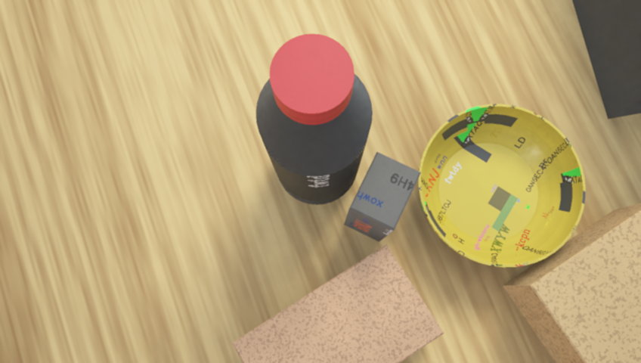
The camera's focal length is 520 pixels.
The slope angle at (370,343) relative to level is 0°.
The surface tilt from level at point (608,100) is 90°.
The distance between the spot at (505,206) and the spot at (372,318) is 11 cm.
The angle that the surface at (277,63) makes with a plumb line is 90°.
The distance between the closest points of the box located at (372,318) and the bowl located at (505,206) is 3 cm.
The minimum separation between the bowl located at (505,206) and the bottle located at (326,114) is 3 cm.
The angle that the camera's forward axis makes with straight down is 11°.
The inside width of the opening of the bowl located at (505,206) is 9 cm.
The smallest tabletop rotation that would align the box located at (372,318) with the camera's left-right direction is 32°.
